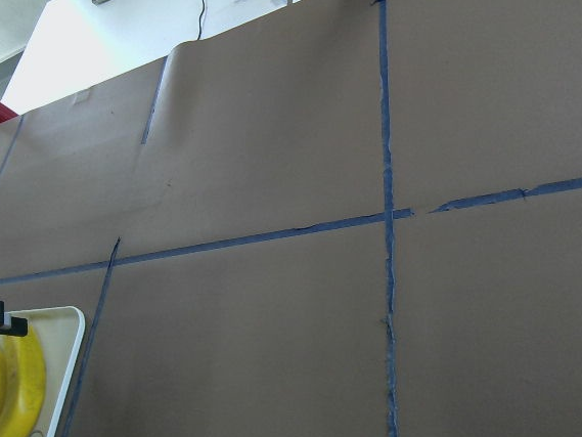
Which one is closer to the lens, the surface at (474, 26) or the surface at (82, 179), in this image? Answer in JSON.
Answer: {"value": "surface at (474, 26)"}
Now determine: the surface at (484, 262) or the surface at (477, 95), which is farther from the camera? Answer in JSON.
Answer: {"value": "surface at (477, 95)"}
